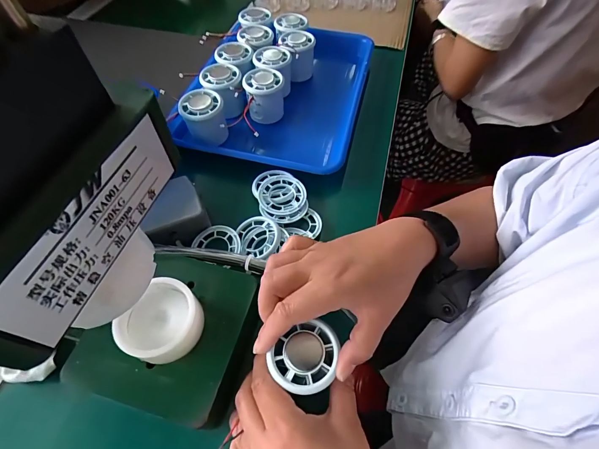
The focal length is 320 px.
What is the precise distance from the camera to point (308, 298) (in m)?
0.22

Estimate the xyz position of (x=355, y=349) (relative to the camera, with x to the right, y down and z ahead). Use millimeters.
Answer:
(41, 91, 230)

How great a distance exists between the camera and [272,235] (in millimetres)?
348

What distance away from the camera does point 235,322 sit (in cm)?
26.7

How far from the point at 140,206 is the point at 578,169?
31.7cm

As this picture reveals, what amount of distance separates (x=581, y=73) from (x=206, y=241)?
70.7cm

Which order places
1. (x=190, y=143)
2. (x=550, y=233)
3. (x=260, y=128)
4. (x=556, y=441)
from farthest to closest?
(x=260, y=128)
(x=190, y=143)
(x=550, y=233)
(x=556, y=441)

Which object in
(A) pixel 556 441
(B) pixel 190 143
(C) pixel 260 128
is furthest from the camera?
(C) pixel 260 128

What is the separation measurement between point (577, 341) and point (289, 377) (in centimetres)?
18.1

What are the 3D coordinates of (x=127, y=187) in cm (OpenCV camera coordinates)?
(-6.0, -1.3, 11.1)

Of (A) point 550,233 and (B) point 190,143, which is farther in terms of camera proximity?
(B) point 190,143

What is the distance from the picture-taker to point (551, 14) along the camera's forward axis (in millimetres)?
469

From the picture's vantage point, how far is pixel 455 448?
0.769 feet

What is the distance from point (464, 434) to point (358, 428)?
0.07 m

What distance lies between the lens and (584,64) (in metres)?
0.55

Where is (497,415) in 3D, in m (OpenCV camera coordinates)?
(0.127, 0.123, 0.203)

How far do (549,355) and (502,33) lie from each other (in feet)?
1.65

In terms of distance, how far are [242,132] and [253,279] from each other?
10.30 inches

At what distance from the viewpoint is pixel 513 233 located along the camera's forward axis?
0.30 m

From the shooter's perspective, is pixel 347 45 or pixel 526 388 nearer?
pixel 526 388

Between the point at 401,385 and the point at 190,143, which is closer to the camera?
the point at 401,385

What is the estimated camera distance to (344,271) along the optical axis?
228mm

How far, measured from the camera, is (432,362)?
282mm
